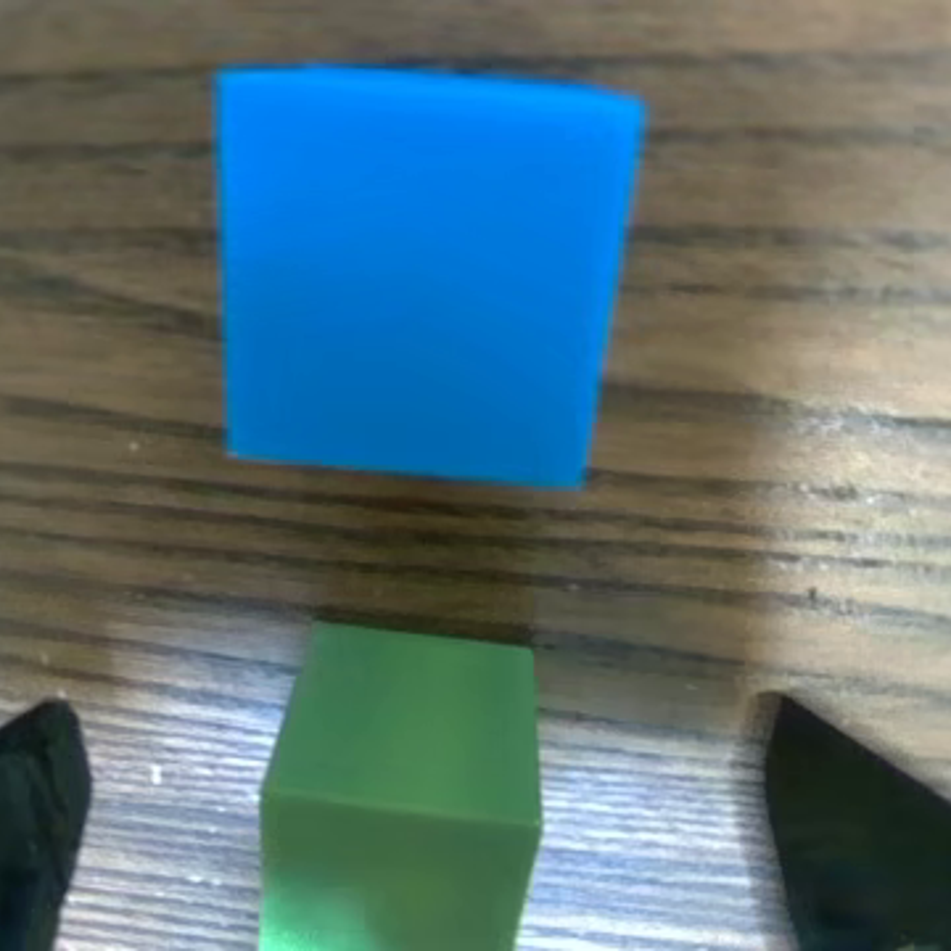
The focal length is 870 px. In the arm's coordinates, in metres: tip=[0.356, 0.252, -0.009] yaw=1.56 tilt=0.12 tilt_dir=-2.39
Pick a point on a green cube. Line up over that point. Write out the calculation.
Green cube: at (405, 777)
Where the gripper would land: (405, 750)
Offset right in the picture: about 0.001 m
Offset up in the picture: about 0.010 m, ignoring height (the point only appears below the landing spot because of the viewpoint)
Picture right, in the arm's axes = (cos(yaw), sin(yaw)) = (cos(1.56), sin(1.56)) = (0.011, 1.000)
Picture up, in the arm's axes = (-sin(yaw), cos(yaw)) = (-1.000, 0.011)
Move = offset right * picture right + offset up * picture up = 0.001 * (0.011, 1.000) + 0.010 * (-1.000, 0.011) = (-0.010, 0.001) m
Goal = tip + move = (0.356, 0.252) + (-0.010, 0.001) = (0.346, 0.253) m
Distance to move = sqrt((-0.010)^2 + 0.001^2) = 0.010 m
Already lined up (within 0.02 m)? 0.010 < 0.02, so yes
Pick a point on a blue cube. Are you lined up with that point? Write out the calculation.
Blue cube: at (429, 278)
Where the gripper would land: (405, 750)
Offset right in the picture: about 0.002 m
Offset up in the picture: about 0.058 m
Picture right, in the arm's axes = (cos(yaw), sin(yaw)) = (cos(1.56), sin(1.56)) = (0.011, 1.000)
Picture up, in the arm's axes = (-sin(yaw), cos(yaw)) = (-1.000, 0.011)
Move = offset right * picture right + offset up * picture up = 0.002 * (0.011, 1.000) + 0.058 * (-1.000, 0.011) = (-0.058, 0.003) m
Goal = tip + move = (0.356, 0.252) + (-0.058, 0.003) = (0.298, 0.255) m
Distance to move = sqrt((-0.058)^2 + 0.003^2) = 0.058 m
Lined up (within 0.02 m)? 0.058 >= 0.02, so no
